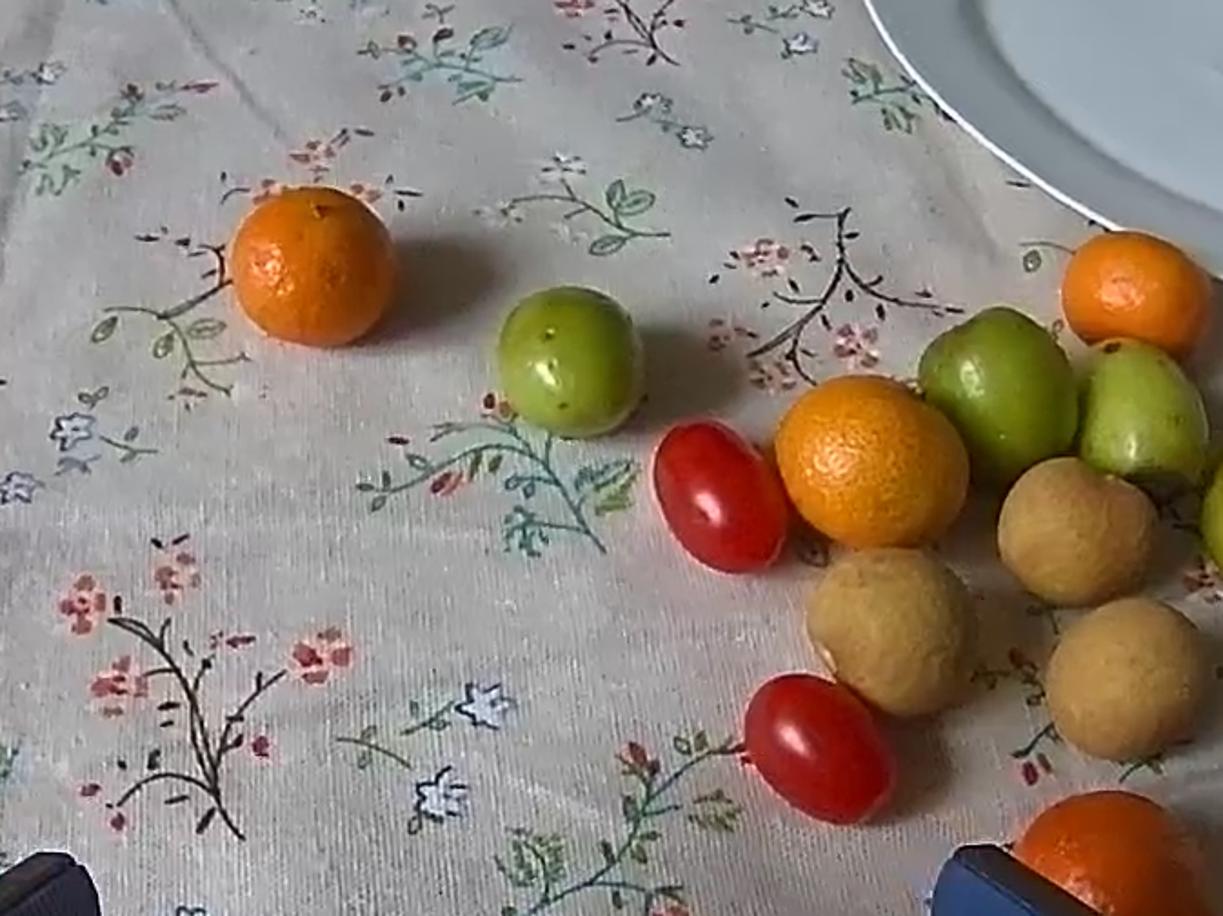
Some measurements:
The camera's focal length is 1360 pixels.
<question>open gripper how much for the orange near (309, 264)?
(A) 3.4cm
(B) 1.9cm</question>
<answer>A</answer>
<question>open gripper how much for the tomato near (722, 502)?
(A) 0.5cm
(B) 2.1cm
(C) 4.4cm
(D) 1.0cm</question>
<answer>B</answer>
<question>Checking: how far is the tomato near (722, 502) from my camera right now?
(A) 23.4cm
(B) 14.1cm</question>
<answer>A</answer>
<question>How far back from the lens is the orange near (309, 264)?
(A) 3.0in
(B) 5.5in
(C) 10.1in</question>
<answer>C</answer>
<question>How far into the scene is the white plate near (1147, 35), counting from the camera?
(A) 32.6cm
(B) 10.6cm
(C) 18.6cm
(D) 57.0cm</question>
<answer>A</answer>
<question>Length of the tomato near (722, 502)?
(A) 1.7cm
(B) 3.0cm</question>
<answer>B</answer>
